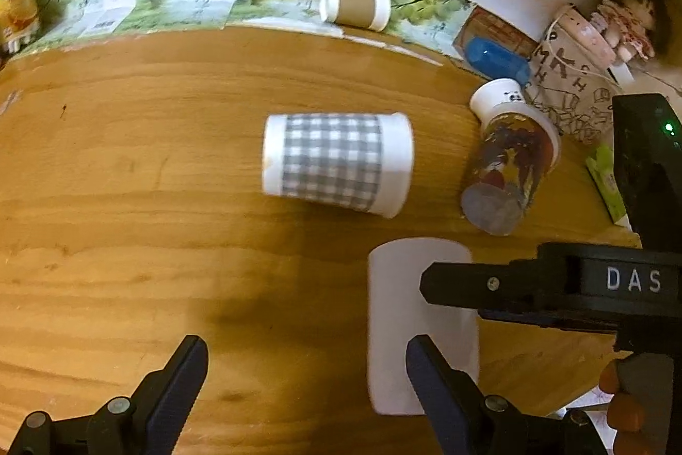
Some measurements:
Input: Estimate the distance that separates the grey checked cup seen at [336, 162] and the colourful printed cup seen at [509, 165].
1. 7.1 cm
2. 3.4 cm
3. 14.5 cm
Output: 3.
Input: Estimate the physical length of the grey checked cup seen at [336, 162] from the picture.
1. 8.5 cm
2. 14.3 cm
Output: 1.
Input: Okay, the brown-banded cup seen at [354, 5] versus the grey checked cup seen at [336, 162]: which one's closer to the camera?
1. the brown-banded cup
2. the grey checked cup
Output: 2.
Input: What distance separates the colourful printed cup seen at [509, 165] from the camera?
1. 91.1 cm
2. 20.0 cm
3. 42.7 cm
Output: 2.
